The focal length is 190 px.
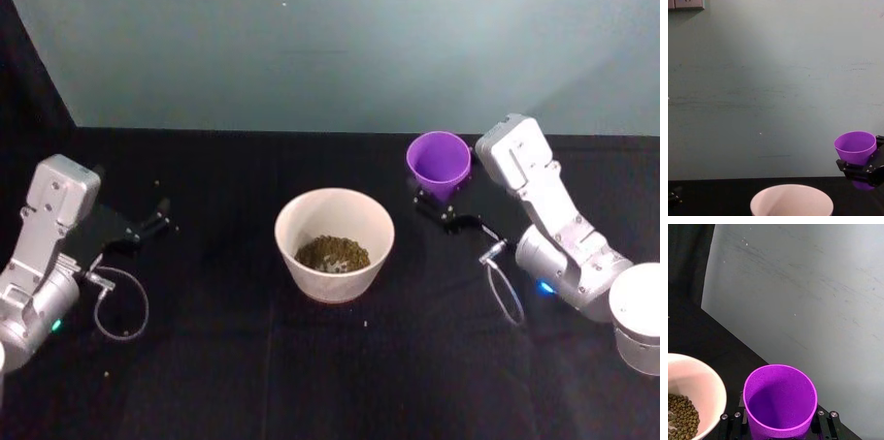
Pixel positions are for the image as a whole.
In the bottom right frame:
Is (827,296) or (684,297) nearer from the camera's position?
(684,297)

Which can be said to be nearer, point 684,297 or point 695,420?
point 695,420

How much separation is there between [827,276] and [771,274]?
217 mm

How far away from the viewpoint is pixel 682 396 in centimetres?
27.7

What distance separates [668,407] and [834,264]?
1.973 ft

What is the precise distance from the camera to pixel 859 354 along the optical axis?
64.9cm

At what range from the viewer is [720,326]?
0.506 meters

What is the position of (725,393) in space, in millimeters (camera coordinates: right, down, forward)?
(-67, 81, 244)

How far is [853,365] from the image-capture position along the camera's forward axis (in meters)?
0.665

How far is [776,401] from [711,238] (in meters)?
0.761

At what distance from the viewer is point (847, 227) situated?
0.584 metres

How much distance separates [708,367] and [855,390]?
1.920 feet

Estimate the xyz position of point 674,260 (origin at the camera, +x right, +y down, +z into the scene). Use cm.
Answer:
(-43.9, -30.8, 77.5)

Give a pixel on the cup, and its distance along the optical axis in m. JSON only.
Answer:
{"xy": [780, 399], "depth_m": 0.167}

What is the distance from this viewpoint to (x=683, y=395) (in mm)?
278

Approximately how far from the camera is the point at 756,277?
0.771m

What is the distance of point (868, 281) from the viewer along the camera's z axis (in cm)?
58.9
